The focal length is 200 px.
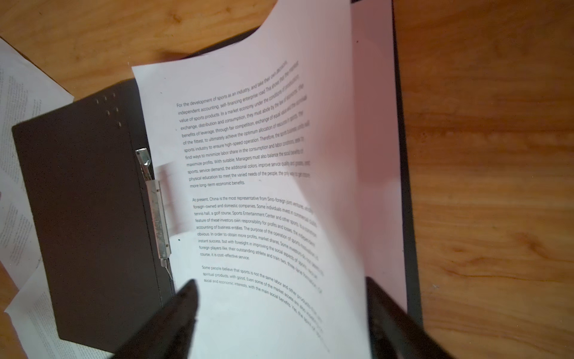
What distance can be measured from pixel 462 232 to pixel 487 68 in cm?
9.4

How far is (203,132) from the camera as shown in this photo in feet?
0.606

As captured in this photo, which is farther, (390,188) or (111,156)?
(111,156)

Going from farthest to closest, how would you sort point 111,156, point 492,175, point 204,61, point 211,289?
point 111,156 > point 211,289 > point 204,61 > point 492,175

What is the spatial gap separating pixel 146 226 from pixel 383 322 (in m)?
0.240

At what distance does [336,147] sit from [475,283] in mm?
122

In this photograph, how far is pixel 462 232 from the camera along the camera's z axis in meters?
0.130

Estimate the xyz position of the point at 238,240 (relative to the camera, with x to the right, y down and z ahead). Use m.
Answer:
(-0.039, 0.058, 0.186)

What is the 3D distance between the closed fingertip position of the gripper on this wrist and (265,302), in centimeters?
10.7

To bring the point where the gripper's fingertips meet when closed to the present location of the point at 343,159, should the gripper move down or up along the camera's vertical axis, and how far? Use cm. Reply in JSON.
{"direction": "up", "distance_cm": 6.0}

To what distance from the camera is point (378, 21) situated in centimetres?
13.1

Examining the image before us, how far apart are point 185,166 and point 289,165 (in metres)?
0.105

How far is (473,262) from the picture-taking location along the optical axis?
0.129 meters

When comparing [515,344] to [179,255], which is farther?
[179,255]

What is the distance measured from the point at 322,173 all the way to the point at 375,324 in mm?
92

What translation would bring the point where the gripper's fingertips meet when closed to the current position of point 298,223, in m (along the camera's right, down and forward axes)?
(0.016, -0.013, 0.069)

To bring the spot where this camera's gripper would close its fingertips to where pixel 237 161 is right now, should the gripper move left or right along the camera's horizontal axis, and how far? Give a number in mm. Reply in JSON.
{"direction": "left", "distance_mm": 37}

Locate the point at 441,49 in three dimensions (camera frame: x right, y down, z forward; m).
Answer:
(0.099, -0.071, 0.123)

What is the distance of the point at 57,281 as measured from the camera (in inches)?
11.79

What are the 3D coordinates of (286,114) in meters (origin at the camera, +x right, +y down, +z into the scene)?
(0.005, -0.043, 0.158)

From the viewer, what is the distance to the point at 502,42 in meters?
0.114

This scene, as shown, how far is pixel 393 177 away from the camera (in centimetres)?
13.8

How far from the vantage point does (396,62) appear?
13.1cm

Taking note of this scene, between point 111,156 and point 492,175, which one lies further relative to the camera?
point 111,156

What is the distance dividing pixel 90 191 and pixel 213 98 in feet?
0.686

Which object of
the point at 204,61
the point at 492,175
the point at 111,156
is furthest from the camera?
the point at 111,156

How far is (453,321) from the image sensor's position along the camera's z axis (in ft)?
0.448
